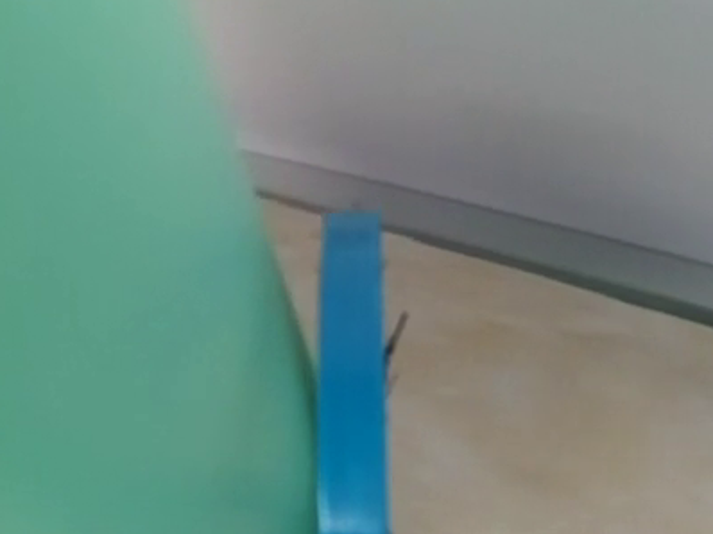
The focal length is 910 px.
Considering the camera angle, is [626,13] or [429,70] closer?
[626,13]

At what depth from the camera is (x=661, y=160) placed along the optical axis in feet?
0.981

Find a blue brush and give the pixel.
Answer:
(353, 466)

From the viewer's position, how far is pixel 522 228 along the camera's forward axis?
35.2 cm

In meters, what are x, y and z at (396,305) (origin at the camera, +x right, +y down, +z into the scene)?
(0.015, 0.014, 0.341)

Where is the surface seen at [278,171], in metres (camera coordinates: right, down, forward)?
(-0.035, -0.043, 0.404)

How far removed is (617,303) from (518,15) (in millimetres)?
107

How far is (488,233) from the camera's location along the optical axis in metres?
0.354

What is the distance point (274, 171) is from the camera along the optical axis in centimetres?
40.4

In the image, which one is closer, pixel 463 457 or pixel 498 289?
pixel 463 457

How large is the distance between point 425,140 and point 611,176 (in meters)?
0.075

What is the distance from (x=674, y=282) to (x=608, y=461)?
7.8cm

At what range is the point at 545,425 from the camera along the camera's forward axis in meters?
0.294

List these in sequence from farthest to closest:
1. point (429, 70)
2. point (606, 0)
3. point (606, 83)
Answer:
point (429, 70)
point (606, 83)
point (606, 0)

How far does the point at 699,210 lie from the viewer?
1.007ft

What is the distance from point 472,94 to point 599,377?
10.8cm

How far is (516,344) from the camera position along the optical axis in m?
0.317

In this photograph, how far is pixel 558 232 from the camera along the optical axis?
1.139 ft
